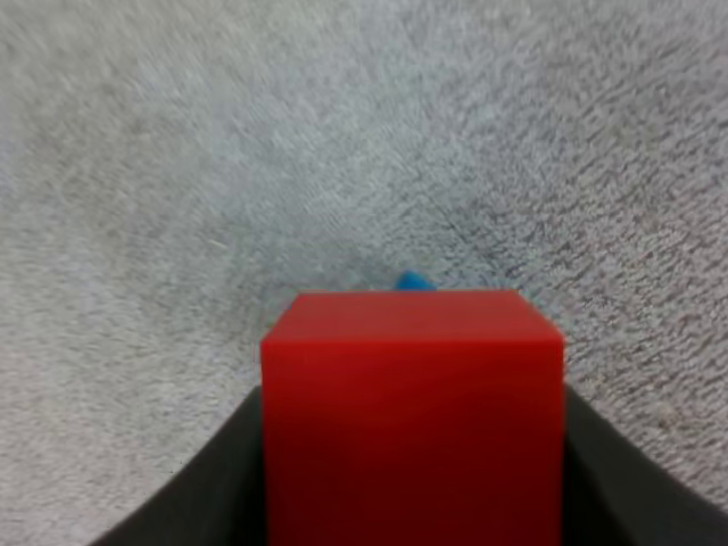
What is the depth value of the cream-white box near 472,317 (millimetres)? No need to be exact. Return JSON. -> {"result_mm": null}
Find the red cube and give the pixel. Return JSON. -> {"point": [412, 399]}
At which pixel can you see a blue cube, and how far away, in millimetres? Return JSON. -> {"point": [412, 280], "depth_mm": 201}
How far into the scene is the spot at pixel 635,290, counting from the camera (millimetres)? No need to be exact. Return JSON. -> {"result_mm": 192}
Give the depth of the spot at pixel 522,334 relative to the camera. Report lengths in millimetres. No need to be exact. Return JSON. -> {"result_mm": 99}
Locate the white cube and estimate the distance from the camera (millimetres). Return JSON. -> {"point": null, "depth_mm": null}
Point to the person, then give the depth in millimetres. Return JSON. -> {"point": null, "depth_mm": null}
